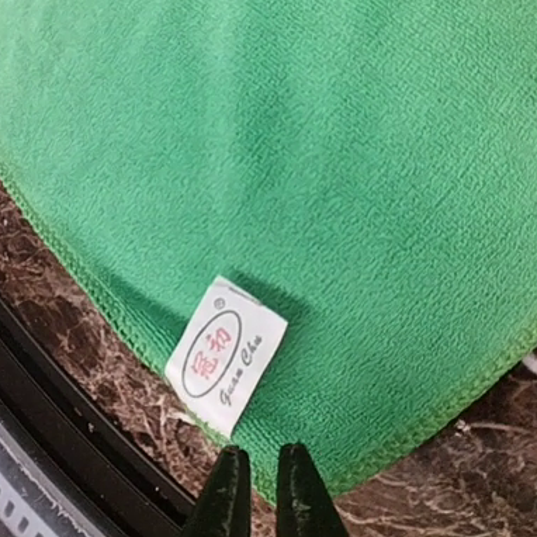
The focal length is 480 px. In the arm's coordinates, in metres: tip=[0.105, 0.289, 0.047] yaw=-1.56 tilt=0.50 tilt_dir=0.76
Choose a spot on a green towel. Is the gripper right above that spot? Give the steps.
Green towel: pixel (397, 107)
Going straight down, the gripper lands at: (306, 401)
Gap right in the image ≈ 0.022 m
Gap up in the image ≈ 0.077 m
Image right, in the arm's axes = (cos(yaw), sin(yaw)) = (cos(-1.56), sin(-1.56)) = (0.011, -1.000)
Image up, in the arm's axes = (-sin(yaw), cos(yaw)) = (1.000, 0.011)
Move = gap right * image right + gap up * image up = 0.022 * (0.011, -1.000) + 0.077 * (1.000, 0.011) = (0.077, -0.021) m
New position = tip + move = (0.105, 0.289) + (0.077, -0.021) = (0.182, 0.268) m
Length of the move = sqrt(0.077^2 + (-0.021)^2) = 0.080 m
Lined up (within 0.02 m)? 0.080 >= 0.02, so no
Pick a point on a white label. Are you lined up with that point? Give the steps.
White label: pixel (228, 345)
Going straight down, the gripper lands at: (306, 401)
Gap right in the image ≈ -0.018 m
Gap up in the image ≈ 0.018 m
Image right, in the arm's axes = (cos(yaw), sin(yaw)) = (cos(-1.56), sin(-1.56)) = (0.011, -1.000)
Image up, in the arm's axes = (-sin(yaw), cos(yaw)) = (1.000, 0.011)
Move = gap right * image right + gap up * image up = -0.018 * (0.011, -1.000) + 0.018 * (1.000, 0.011) = (0.018, 0.018) m
New position = tip + move = (0.105, 0.289) + (0.018, 0.018) = (0.123, 0.307) m
Length of the move = sqrt(0.018^2 + 0.018^2) = 0.025 m
Lined up (within 0.02 m)? 0.025 >= 0.02, so no
